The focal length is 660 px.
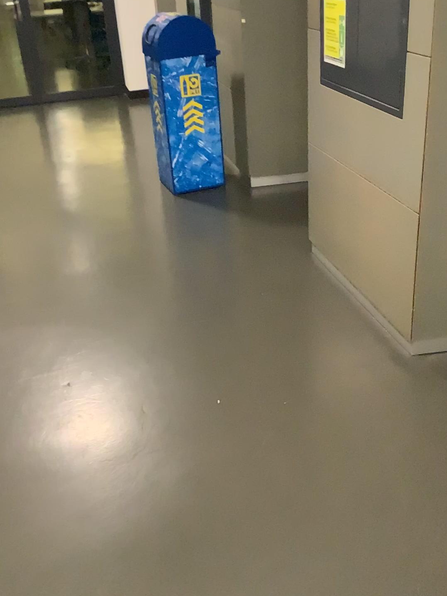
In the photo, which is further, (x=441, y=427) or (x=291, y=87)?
(x=291, y=87)

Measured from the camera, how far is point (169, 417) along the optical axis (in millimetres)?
2284

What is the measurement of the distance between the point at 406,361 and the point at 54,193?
2916 millimetres

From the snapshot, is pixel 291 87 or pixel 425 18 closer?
pixel 425 18

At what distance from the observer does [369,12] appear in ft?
7.56

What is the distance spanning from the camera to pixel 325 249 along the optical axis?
321 centimetres

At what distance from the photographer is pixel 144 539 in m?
1.82

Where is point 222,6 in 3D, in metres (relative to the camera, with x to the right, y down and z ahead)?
(0.00, -1.79, 4.00)

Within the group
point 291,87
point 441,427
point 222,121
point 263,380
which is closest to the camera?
point 441,427

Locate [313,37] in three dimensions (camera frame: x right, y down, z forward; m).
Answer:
(0.42, -1.20, 3.01)

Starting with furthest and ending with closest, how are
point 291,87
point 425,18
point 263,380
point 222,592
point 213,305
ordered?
point 291,87
point 213,305
point 263,380
point 425,18
point 222,592

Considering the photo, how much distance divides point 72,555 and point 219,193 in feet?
9.45

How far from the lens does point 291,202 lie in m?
4.10

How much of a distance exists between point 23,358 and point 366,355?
135 cm

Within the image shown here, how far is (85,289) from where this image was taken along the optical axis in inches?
125

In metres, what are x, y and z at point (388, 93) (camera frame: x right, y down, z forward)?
(0.57, -0.71, 2.28)

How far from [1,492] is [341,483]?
1015mm

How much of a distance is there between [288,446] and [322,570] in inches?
18.6

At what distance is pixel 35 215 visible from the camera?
13.6ft

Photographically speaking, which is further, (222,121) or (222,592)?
(222,121)

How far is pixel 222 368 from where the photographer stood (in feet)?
8.28

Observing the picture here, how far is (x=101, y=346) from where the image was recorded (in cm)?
272

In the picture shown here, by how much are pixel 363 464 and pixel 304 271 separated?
1.34m
